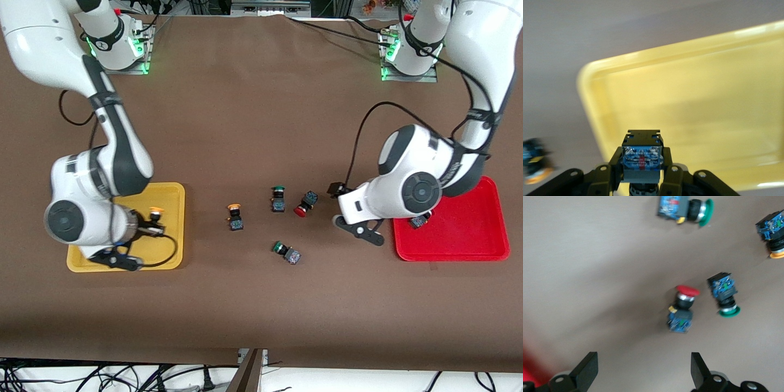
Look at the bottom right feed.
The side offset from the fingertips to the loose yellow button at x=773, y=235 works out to 21.7 cm right.
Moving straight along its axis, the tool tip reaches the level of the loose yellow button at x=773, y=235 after 12.3 cm.
